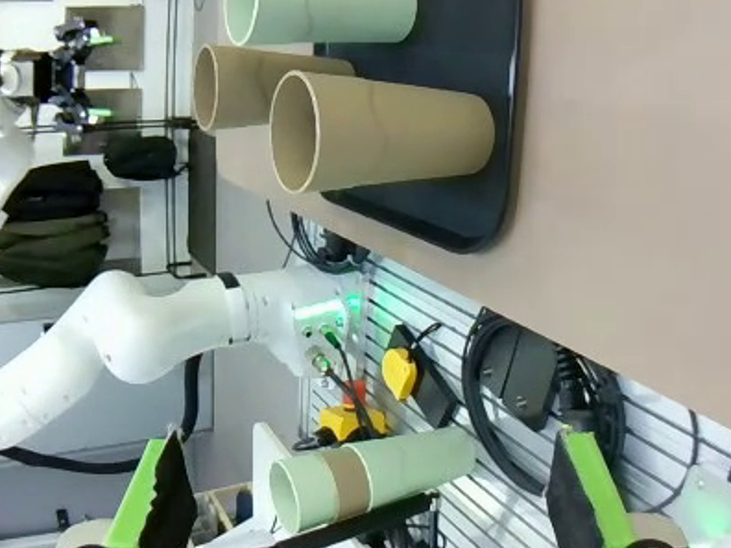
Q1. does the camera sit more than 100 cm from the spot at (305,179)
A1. No.

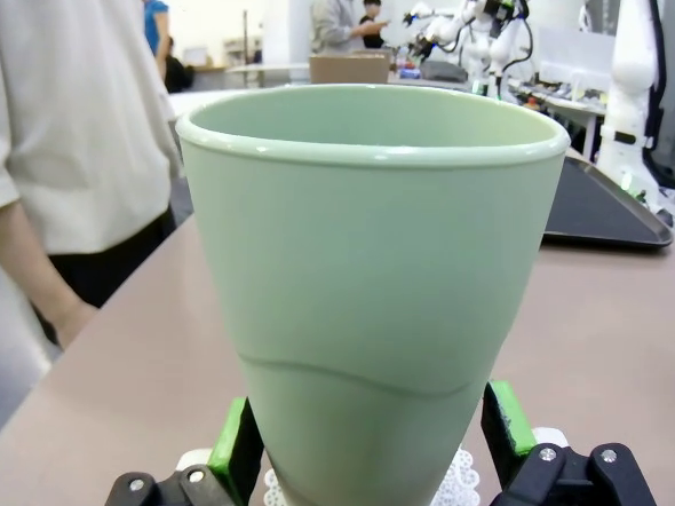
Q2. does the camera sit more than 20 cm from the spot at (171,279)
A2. Yes.

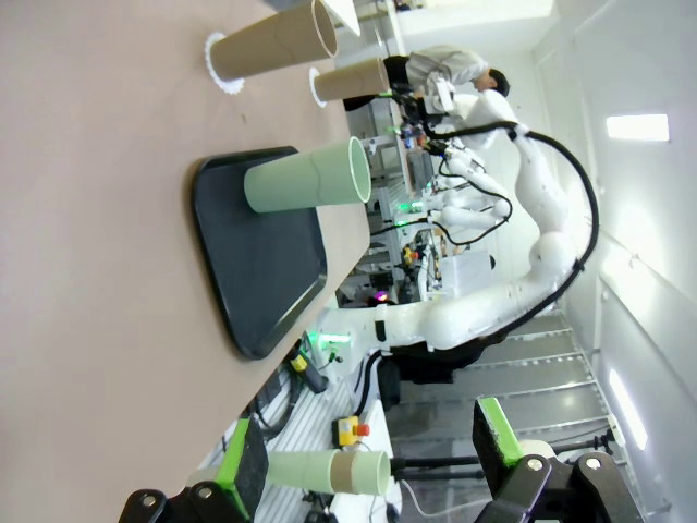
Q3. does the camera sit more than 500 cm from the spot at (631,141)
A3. No.

